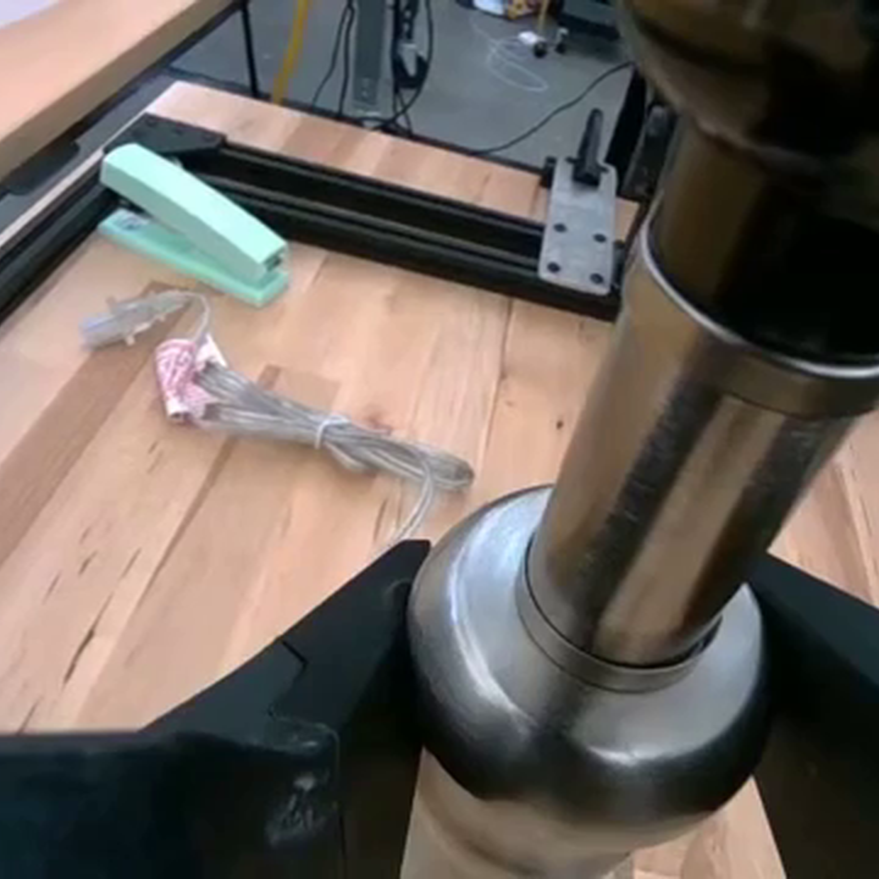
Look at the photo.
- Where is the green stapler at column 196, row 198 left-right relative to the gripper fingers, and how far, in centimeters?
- Left: 17.8cm.
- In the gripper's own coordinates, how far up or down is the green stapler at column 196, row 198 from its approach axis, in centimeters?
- Up: 3.7cm.
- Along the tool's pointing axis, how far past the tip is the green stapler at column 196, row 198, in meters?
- About 0.337m.
